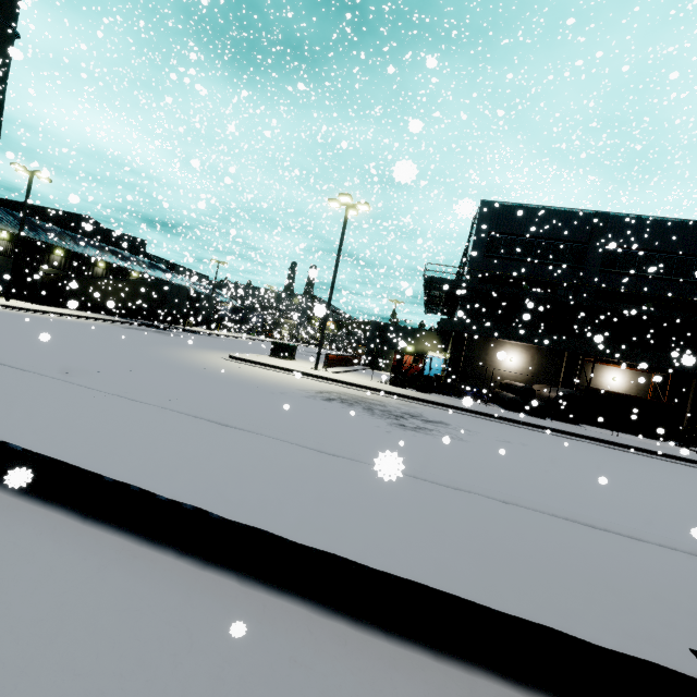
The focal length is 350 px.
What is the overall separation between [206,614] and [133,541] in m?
1.17

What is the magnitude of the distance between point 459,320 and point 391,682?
83.7 ft

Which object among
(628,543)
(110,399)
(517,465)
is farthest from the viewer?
(517,465)

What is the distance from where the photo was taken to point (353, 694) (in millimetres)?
2256

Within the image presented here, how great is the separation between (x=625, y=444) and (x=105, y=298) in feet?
136

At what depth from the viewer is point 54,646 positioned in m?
2.20

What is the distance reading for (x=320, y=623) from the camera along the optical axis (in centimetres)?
278

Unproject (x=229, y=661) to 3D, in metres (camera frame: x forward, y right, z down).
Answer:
(2.31, -0.79, 2.08)

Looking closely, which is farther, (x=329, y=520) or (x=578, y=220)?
(x=578, y=220)

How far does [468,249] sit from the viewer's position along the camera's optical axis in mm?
34188

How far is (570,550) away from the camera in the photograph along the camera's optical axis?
387cm

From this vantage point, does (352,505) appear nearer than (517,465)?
Yes

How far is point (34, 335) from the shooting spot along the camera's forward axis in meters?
13.5

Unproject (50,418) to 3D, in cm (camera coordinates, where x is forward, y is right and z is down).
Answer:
(467, -399, 94)

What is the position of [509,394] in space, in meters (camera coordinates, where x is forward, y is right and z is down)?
(21.67, 9.99, 2.88)

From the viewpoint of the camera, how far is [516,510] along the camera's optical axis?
477 cm

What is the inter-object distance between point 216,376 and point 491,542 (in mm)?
11017

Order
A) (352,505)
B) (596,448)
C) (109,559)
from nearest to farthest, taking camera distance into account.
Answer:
(109,559) < (352,505) < (596,448)

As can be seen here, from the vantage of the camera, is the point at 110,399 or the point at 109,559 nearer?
the point at 109,559

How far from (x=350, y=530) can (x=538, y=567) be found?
185cm

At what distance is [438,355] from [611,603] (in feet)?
102

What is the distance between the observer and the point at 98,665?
2125 millimetres

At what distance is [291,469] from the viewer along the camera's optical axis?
4.56 m
